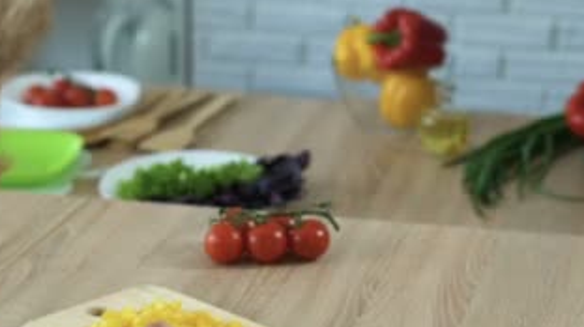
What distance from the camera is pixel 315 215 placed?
218cm

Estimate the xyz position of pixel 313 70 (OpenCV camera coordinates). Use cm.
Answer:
(6, -27, 440)

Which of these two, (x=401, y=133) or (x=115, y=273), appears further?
(x=401, y=133)

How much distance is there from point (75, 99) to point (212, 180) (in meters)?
0.54

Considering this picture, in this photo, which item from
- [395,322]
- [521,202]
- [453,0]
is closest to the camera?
[395,322]

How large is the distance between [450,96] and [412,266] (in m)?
1.00

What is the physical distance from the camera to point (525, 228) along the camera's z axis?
246 centimetres

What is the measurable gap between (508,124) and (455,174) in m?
0.33

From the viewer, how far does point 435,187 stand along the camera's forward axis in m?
2.64

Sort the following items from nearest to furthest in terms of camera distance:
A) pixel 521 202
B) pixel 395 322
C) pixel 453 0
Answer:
pixel 395 322 < pixel 521 202 < pixel 453 0

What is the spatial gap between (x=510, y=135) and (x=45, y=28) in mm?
1711

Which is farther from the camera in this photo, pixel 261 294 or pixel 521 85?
pixel 521 85

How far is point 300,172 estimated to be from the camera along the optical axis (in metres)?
2.53

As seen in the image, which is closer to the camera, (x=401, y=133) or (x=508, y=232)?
(x=508, y=232)

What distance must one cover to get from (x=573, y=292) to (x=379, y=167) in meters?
0.88

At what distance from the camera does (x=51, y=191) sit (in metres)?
2.51

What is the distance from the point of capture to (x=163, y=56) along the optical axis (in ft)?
14.5

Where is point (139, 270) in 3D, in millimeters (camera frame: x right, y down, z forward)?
(-193, 135, 1941)

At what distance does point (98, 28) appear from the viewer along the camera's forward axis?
4.52 m

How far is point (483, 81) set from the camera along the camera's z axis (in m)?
4.32

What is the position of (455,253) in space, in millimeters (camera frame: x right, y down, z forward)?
(212, 116, 2004)

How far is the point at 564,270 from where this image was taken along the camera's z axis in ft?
6.38

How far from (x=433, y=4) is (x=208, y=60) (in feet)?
2.22
